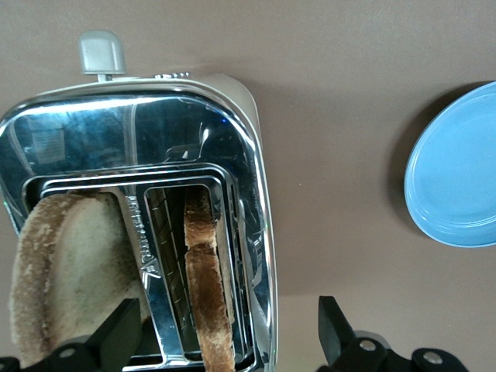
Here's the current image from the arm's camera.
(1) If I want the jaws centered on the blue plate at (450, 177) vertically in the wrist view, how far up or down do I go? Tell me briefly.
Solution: Estimate: 2.3 inches up.
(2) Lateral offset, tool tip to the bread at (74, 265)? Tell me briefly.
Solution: For the bread at (74, 265): 3.1 inches to the left.
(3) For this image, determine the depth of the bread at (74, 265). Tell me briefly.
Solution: Estimated at 6.0 inches.
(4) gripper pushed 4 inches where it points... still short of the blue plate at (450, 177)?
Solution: Yes.
